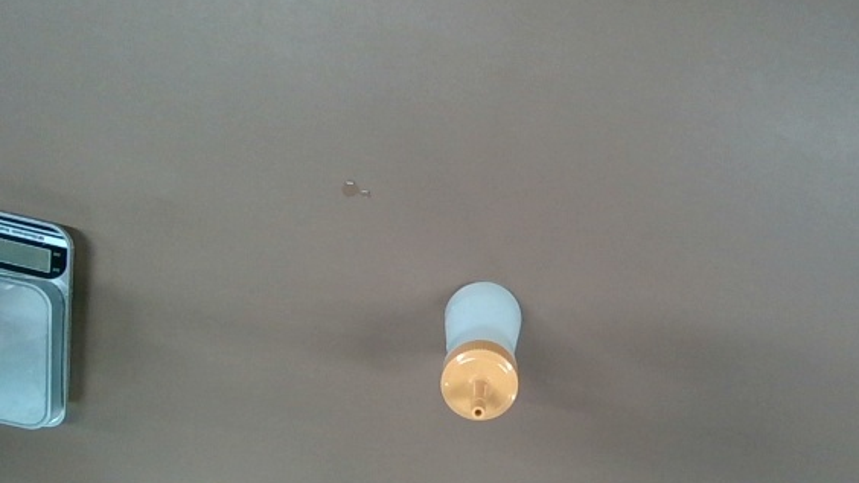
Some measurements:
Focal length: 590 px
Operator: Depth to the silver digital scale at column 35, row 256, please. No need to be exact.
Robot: 0.53 metres
